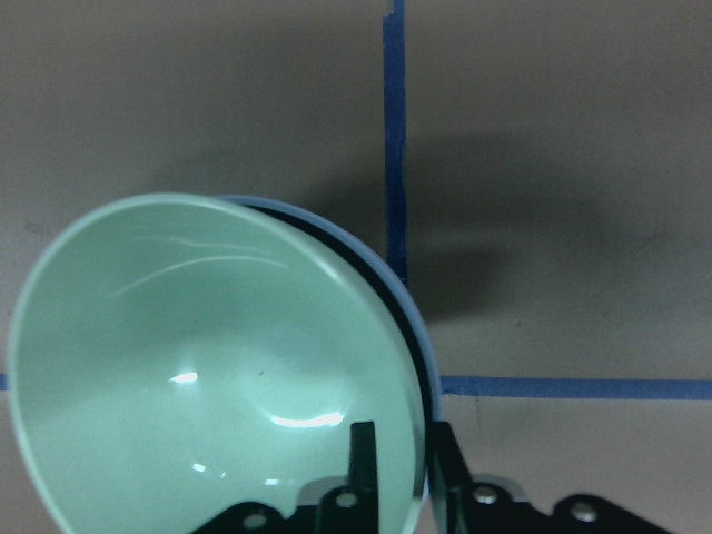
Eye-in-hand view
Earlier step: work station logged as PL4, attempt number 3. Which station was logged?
PL4

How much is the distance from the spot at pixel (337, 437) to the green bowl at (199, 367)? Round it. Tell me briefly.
~0.06 m

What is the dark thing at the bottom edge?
The gripper's fingers

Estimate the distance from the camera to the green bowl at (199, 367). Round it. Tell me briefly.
Roughly 0.21 m from the viewpoint.

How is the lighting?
The scene is fairly dim, with soft shadows on the surface and bright reflections at lower left.

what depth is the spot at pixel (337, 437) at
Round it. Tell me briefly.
Estimated at 0.21 m.

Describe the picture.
A black gripper is at the rim of a pale green bowl that sits in or over a blue-rimmed one, on a greyish surface marked with blue tape lines.

